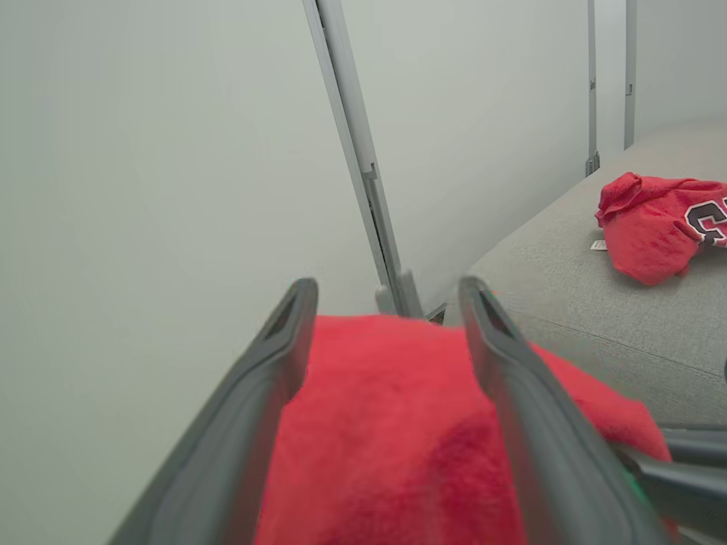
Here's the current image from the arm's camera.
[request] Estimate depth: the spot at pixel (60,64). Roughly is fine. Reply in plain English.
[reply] The estimated depth of the spot at pixel (60,64) from the camera is 44 centimetres.
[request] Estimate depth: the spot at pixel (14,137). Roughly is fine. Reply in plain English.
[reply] The estimated depth of the spot at pixel (14,137) from the camera is 44 centimetres.
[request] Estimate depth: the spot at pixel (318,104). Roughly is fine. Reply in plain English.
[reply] The estimated depth of the spot at pixel (318,104) from the camera is 66 centimetres.
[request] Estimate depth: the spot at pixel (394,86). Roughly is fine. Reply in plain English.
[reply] The estimated depth of the spot at pixel (394,86) from the camera is 75 centimetres.
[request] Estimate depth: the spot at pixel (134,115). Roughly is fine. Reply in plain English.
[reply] The estimated depth of the spot at pixel (134,115) from the camera is 50 centimetres.
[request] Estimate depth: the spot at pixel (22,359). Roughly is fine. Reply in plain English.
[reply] The estimated depth of the spot at pixel (22,359) from the camera is 48 centimetres.
